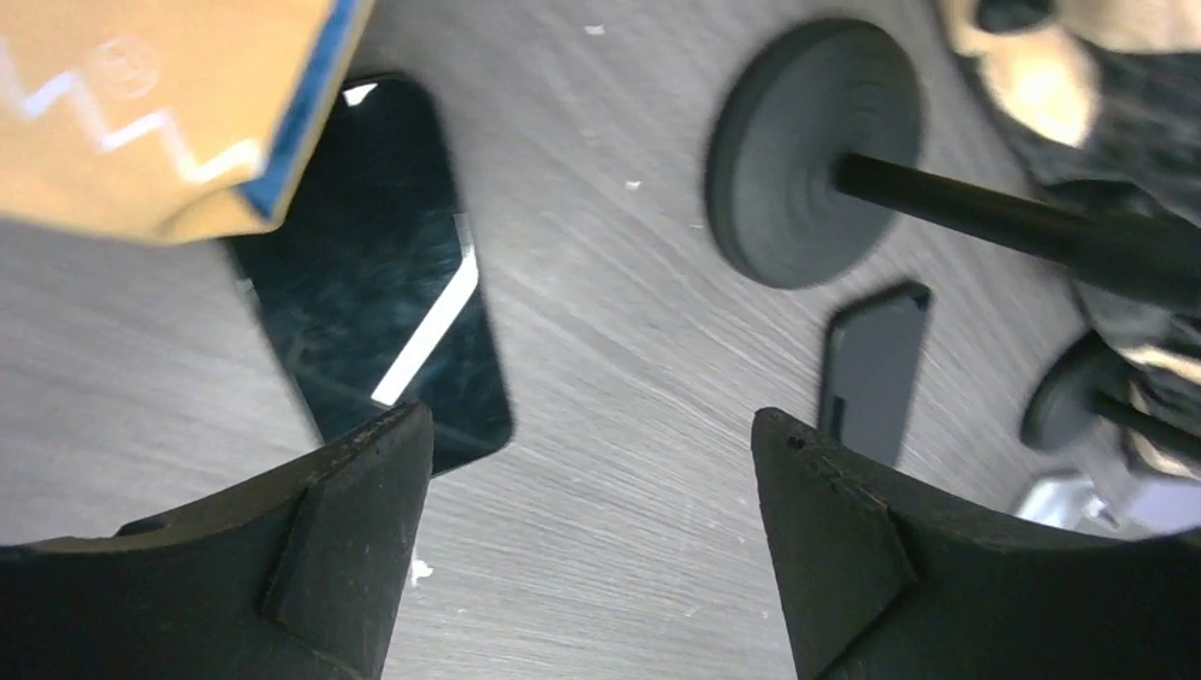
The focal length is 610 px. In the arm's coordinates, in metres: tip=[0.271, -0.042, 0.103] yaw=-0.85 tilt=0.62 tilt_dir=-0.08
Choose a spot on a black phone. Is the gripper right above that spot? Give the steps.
Black phone: at (877, 326)
Going straight down, the gripper lands at: (479, 296)
Offset right in the image ≈ 0.215 m
Offset up in the image ≈ -0.056 m
Image right, in the arm's axes = (cos(yaw), sin(yaw)) = (cos(-0.85), sin(-0.85)) = (0.660, -0.751)
Image up, in the arm's axes = (-sin(yaw), cos(yaw)) = (0.751, 0.660)
Move = offset right × image right + offset up × image up = 0.215 × (0.660, -0.751) + (-0.056) × (0.751, 0.660) = (0.100, -0.198) m
Goal = tip + move = (0.271, -0.042) + (0.100, -0.198) = (0.371, -0.240) m
Length of the move = √(0.100² + (-0.198)²) = 0.222 m
Lined up (within 0.02 m)? 0.222 ≥ 0.02, so no
